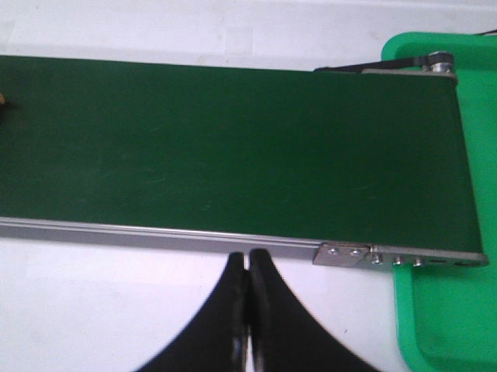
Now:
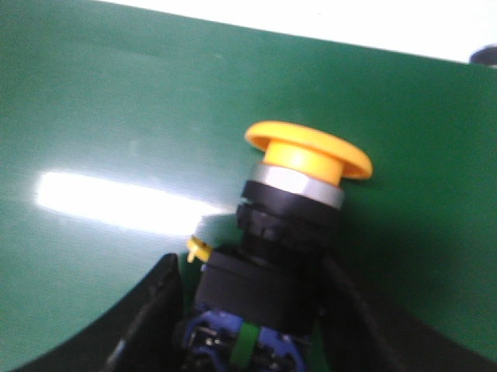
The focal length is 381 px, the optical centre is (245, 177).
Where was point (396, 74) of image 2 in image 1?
[263, 73]
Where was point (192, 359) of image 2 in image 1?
on the gripper
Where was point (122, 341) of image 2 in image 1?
on the gripper
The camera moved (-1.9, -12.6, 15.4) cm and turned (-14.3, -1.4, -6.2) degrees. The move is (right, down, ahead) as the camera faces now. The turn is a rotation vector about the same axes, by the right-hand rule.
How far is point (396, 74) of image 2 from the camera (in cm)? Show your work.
Match in image 1: (263, 73)
Lens distortion: small
Without the rotation = (263, 73) rotated by (14.3, 1.4, 6.2) degrees = (293, -36)
Disparity in y = -36 - 74 = -110 px
Pixels from centre = -36 - 177 = -213 px
Depth = (focal length * move down - pixels from centre * move ahead) / disparity = (381 * (-12.6) - (-213) * 15.4) / (-110) = (-4800.6 - (-3280.2)) / (-110) = -1520.4 / (-110) = 13.8 cm
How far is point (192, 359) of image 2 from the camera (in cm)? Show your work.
Match in image 1: it moves with the camera, so can't triangulate
Estimated depth ~ 6.5 cm
